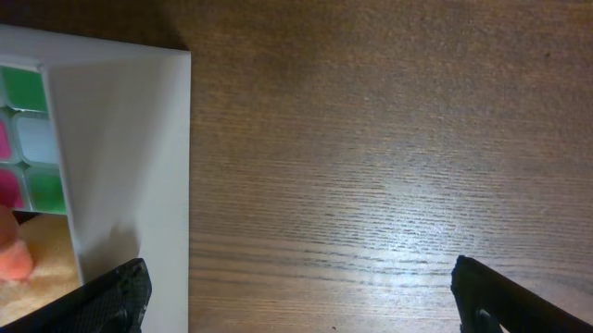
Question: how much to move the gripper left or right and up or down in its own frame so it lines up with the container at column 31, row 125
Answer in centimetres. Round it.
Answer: left by 8 / up by 4

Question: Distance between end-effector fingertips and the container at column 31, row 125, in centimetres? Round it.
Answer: 10

